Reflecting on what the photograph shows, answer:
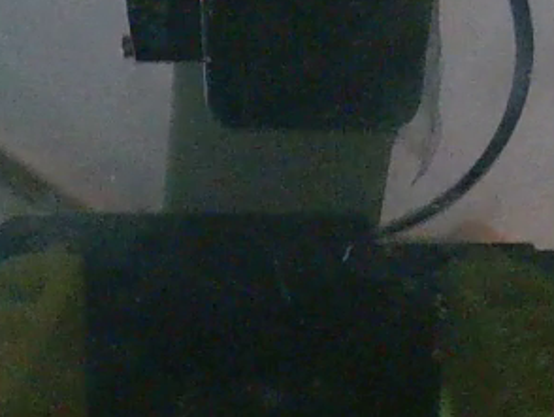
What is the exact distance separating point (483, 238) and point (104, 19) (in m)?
0.048

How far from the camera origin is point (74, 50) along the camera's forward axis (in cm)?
7.9

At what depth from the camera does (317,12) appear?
78mm

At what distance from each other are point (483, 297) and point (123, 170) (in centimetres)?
4.3

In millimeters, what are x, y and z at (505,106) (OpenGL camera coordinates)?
(25, 11, -83)

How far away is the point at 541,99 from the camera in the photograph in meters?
0.083

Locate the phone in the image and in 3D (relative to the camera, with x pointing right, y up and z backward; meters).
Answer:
(223, 272), at (-0.006, -0.007, -0.084)

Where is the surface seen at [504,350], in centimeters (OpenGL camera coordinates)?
(2.6, -1.7, -8.7)

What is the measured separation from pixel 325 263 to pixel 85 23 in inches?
1.45

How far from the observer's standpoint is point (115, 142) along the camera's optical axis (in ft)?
0.265

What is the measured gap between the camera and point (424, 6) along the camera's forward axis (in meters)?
0.078

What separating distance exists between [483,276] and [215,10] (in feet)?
0.138

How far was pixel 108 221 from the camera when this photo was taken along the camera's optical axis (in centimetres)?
8.2

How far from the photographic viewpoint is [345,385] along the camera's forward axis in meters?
0.086

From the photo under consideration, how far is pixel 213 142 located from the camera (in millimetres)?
81
